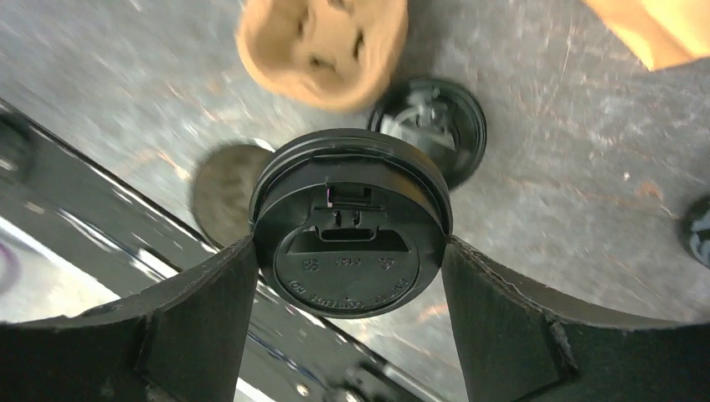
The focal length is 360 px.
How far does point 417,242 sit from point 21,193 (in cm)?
46.7

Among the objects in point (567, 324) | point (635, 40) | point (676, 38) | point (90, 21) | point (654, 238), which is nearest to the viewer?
point (567, 324)

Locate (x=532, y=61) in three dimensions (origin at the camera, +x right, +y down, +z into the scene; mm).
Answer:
(144, -113, 289)

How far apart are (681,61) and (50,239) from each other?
0.595 metres

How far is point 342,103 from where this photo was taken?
0.803 ft

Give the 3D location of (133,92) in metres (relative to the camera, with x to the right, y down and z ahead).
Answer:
(-0.215, -0.108, 0.352)

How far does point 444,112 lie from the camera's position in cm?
28.3

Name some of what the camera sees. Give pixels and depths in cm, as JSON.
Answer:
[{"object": "flat round black plastic lid", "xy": [351, 193], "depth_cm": 12.3}]

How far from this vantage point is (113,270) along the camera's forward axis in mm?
394

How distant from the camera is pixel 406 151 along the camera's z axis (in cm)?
13.1

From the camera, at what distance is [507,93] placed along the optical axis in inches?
11.70

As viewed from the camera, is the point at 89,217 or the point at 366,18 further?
the point at 89,217

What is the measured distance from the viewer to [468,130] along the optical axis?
278 millimetres

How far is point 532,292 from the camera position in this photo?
0.087 m

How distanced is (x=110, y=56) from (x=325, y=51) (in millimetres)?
227

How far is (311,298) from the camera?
0.502 ft

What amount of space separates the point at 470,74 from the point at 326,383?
33.3 centimetres

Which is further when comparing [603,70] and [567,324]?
[603,70]
